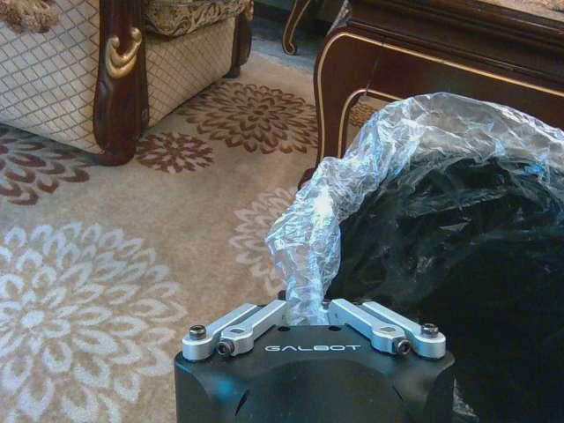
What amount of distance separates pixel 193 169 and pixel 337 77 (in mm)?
447

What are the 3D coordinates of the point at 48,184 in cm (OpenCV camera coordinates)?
(-53.7, -7.2, 78.9)

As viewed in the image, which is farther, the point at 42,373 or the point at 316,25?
the point at 316,25

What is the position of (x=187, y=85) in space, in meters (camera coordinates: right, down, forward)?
(-0.309, -0.420, 1.112)

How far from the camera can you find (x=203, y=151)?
1029mm

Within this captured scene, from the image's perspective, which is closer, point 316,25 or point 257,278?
point 257,278

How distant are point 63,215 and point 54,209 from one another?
28mm

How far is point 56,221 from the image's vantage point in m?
0.711

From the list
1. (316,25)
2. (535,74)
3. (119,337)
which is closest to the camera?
(119,337)

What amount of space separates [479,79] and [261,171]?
57.4cm

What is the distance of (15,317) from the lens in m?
0.544

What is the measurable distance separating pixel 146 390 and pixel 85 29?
672 mm

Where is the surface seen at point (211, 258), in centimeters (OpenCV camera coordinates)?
(-14.8, 8.7, 71.9)

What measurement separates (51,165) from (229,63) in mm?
830

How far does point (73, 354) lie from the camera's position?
1.707 ft

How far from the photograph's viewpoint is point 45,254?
2.118ft

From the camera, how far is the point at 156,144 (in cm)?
100.4

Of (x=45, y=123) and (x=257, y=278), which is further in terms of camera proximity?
(x=45, y=123)

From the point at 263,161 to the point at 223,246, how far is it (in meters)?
0.383

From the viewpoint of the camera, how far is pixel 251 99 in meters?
1.397

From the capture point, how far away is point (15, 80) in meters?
0.741

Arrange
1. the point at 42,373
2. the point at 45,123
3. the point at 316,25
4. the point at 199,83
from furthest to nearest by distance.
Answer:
the point at 316,25
the point at 199,83
the point at 45,123
the point at 42,373

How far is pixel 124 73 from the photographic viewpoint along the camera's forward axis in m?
0.756
